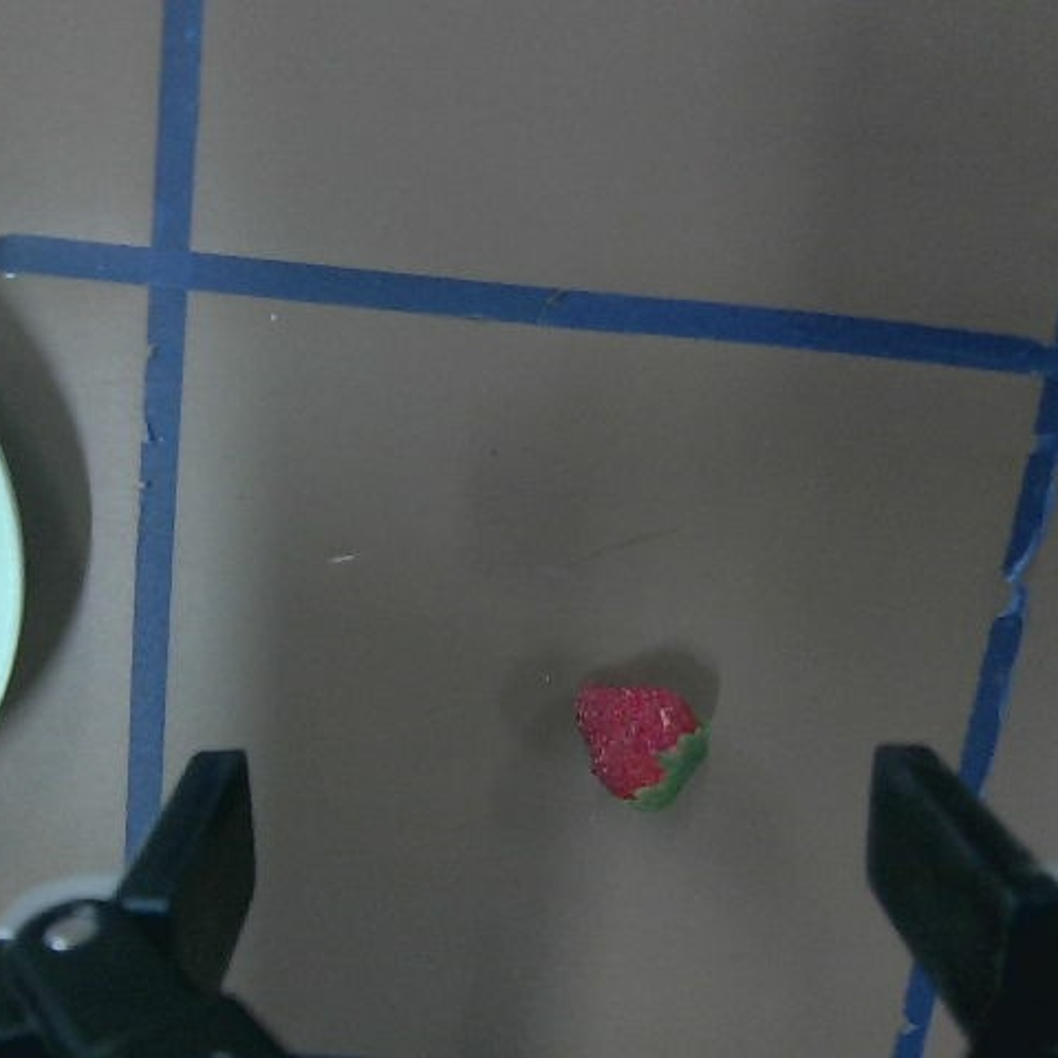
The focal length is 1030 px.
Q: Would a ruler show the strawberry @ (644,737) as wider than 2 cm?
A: yes
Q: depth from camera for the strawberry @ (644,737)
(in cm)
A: 26.8 cm
